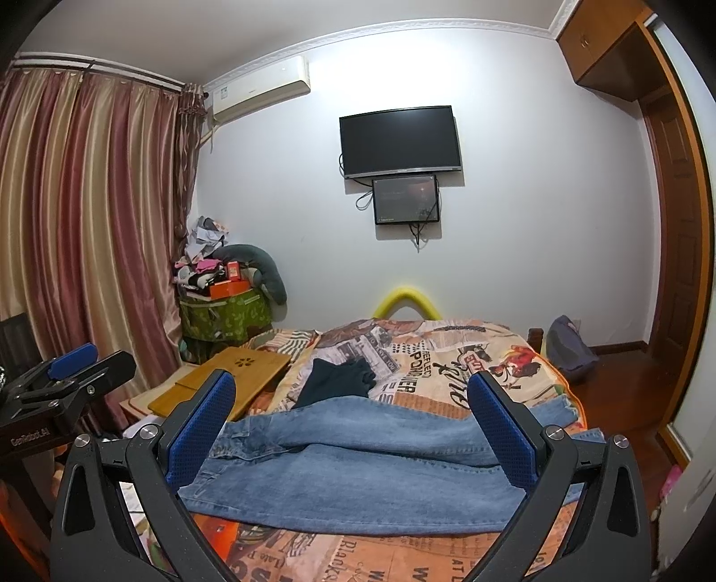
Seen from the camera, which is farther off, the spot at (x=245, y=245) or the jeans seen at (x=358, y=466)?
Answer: the spot at (x=245, y=245)
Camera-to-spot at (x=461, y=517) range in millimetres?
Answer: 244 mm
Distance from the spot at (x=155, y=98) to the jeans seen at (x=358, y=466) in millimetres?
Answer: 2543 mm
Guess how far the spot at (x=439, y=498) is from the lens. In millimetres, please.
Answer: 281 mm
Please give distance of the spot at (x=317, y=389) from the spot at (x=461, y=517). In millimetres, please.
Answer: 540 mm
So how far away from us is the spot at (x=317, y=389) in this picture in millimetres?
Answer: 732 mm
